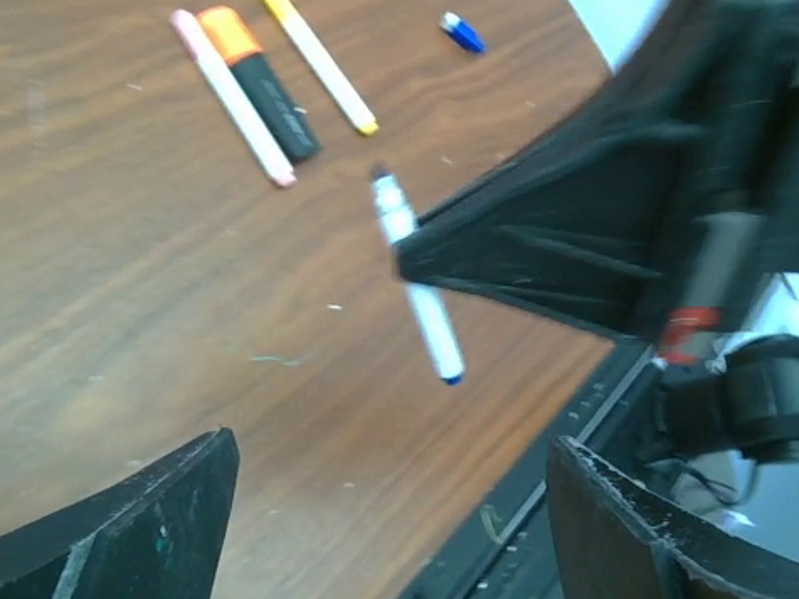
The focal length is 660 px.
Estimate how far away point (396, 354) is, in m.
0.435
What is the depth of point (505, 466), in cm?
46.0
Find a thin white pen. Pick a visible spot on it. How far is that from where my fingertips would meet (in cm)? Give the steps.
Where the fingertips would meet: at (388, 447), depth ≈ 14.8 cm
Thin white pen: at (266, 148), depth ≈ 41.4 cm
Forward = object depth - fingertip depth = 41.4 - 14.8 = 26.6 cm
Right of the fingertips ≈ -9.2 cm
Down from the fingertips ≈ -14.4 cm
Straight-line distance = √(forward² + right² + down²) = √(26.6² + (-9.2)² + (-14.4)²) = 31.6 cm
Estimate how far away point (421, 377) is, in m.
0.441
